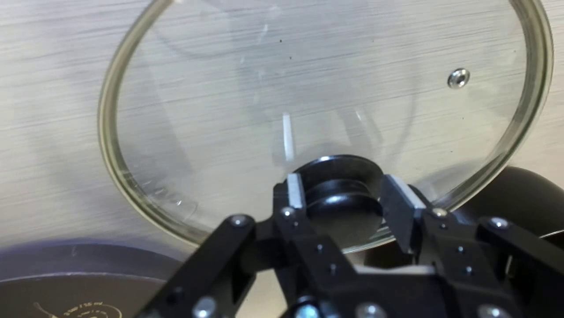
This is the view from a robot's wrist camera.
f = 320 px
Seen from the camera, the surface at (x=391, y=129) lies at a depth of 11.9 inches.
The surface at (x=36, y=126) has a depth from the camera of 8.8 inches.
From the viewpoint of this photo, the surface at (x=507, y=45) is 10.9 inches away.
